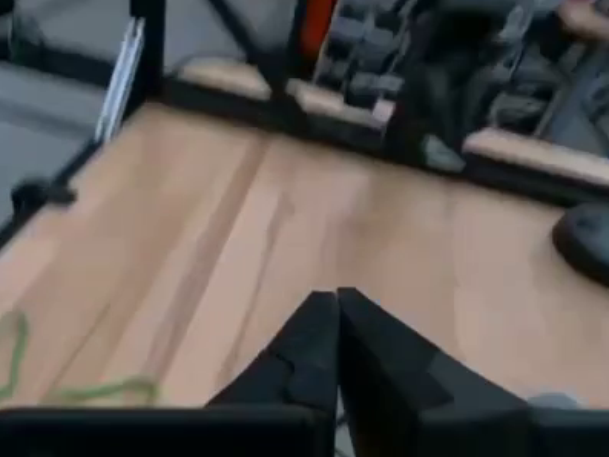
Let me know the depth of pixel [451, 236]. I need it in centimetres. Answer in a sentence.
The estimated depth of pixel [451, 236] from the camera is 58.1 centimetres.

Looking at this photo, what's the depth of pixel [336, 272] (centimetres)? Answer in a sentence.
Pixel [336, 272] has a depth from the camera of 49.8 centimetres.

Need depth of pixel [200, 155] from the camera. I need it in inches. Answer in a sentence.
The range from the camera to pixel [200, 155] is 23.7 inches.

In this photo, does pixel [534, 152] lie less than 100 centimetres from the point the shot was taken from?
Yes

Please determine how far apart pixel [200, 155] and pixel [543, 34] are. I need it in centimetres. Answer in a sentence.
Measured in 3D, the distance from pixel [200, 155] to pixel [543, 34] is 215.0 centimetres.

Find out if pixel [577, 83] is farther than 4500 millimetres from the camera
No

